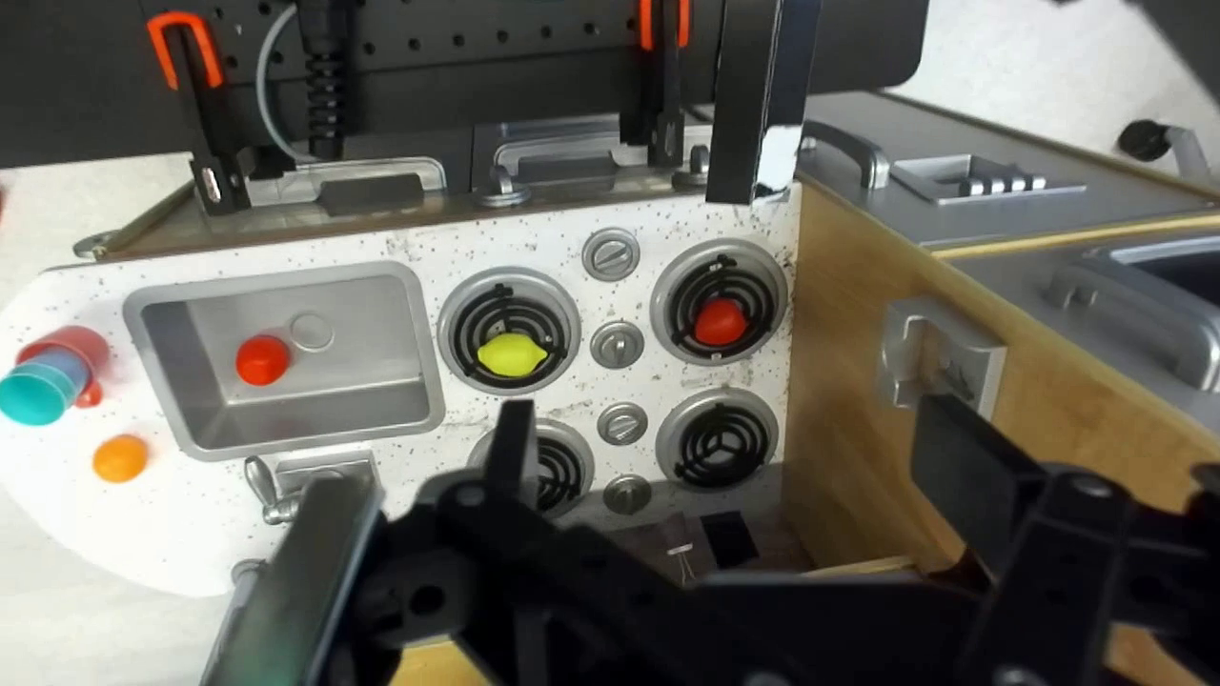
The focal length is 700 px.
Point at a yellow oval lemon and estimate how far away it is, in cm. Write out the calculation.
Location: (512, 355)
Endpoints: (492, 338), (532, 374)
Apparent size = √((532 - 492)² + (374 - 338)²) = 54 px
Actual size ≈ 4.8 cm
Depth = focal length · actual size / apparent size = 700 · 4.8 / 54 = 62.2 cm
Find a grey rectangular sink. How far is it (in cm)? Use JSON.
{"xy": [353, 349], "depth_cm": 72.0}
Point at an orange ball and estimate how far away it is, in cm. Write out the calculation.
Location: (120, 459)
Endpoints: (111, 438), (131, 480)
Apparent size = √((131 - 111)² + (480 - 438)²) = 47 px
Actual size ≈ 4.2 cm
Depth = focal length · actual size / apparent size = 700 · 4.2 / 47 = 62.6 cm
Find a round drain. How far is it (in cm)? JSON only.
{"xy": [312, 332], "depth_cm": 70.7}
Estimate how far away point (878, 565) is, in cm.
52.7
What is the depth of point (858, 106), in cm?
89.8
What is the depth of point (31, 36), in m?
0.382
